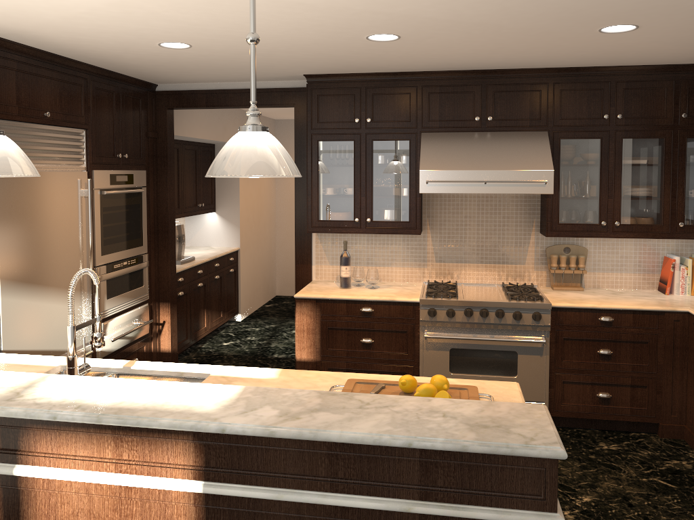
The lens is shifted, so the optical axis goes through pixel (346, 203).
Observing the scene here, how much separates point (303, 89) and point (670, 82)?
2777mm

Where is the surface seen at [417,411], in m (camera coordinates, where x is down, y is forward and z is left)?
(0.64, 1.83, -0.21)

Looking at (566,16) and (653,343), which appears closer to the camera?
(566,16)

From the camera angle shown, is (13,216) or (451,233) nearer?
(13,216)

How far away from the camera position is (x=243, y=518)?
177 cm

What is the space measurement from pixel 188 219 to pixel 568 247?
4.55 metres

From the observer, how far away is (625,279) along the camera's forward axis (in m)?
4.68

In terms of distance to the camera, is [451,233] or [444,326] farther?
[451,233]

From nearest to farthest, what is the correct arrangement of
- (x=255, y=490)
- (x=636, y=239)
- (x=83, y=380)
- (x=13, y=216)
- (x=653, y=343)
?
1. (x=255, y=490)
2. (x=83, y=380)
3. (x=13, y=216)
4. (x=653, y=343)
5. (x=636, y=239)

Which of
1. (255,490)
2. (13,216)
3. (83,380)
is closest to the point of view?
(255,490)

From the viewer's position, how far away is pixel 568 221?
4.45 m

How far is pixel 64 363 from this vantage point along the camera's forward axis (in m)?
2.86

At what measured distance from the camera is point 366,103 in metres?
4.65

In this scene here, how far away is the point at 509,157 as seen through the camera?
4294 millimetres

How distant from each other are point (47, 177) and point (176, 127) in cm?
182

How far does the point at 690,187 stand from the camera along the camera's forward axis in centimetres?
430

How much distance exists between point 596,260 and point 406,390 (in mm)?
2902

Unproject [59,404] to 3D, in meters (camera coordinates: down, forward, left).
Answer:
(0.63, 1.88, 0.91)

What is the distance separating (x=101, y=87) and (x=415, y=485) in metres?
3.79

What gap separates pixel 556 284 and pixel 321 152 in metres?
2.12

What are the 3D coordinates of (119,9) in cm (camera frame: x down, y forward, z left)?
(-91, 281, 107)

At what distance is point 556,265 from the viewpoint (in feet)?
15.2

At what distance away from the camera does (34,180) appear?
146 inches
